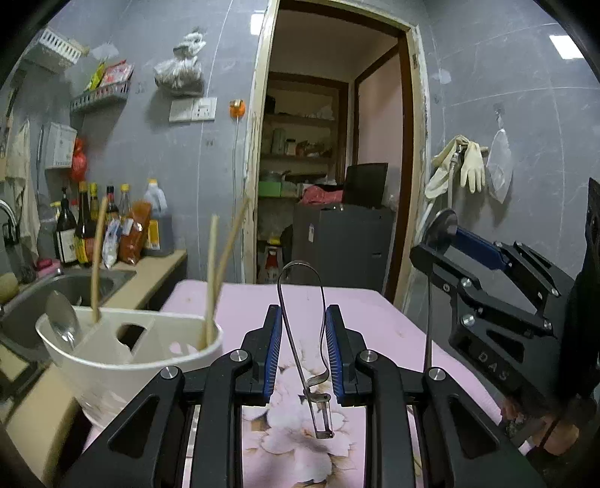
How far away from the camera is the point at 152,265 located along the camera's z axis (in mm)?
578

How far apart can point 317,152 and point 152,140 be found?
1.64 m

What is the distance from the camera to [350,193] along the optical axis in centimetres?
163.9

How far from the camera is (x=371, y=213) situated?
4.245 ft

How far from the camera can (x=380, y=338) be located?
353mm

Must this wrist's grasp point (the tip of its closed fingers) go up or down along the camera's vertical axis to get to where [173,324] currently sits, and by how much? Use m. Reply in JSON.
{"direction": "down", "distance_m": 0.026}

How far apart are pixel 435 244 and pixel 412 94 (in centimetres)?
109.2

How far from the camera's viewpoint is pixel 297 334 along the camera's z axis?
0.35 meters

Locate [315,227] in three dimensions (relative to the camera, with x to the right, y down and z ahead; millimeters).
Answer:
(80, -142, 1258)

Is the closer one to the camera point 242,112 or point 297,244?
point 242,112

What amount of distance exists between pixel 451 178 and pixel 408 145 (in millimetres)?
300

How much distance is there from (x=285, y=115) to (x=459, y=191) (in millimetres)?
1661

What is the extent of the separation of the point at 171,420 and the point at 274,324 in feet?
0.22

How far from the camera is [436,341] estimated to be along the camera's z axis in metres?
0.90

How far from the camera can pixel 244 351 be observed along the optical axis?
0.08 metres

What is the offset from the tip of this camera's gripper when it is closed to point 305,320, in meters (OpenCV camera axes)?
(0.007, 0.084, 0.263)

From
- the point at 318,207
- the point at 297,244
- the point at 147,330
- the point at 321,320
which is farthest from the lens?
the point at 297,244

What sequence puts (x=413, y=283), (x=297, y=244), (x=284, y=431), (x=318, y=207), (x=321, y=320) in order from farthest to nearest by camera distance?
(x=297, y=244)
(x=318, y=207)
(x=413, y=283)
(x=321, y=320)
(x=284, y=431)

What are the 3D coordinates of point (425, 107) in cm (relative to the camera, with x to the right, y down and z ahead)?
(56.7, -66.7, 78.2)

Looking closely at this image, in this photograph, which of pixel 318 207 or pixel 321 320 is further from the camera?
pixel 318 207

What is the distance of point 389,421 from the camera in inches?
1.83

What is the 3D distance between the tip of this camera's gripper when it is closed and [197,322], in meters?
0.09

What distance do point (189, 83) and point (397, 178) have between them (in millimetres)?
1176

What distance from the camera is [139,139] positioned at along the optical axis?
0.60 metres

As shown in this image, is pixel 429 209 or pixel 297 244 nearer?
pixel 429 209

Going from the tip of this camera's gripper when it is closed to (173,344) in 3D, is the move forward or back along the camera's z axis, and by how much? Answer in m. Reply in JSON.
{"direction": "forward", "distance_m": 0.040}

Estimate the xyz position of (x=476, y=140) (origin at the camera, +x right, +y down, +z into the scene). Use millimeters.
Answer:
(711, -458, 649)
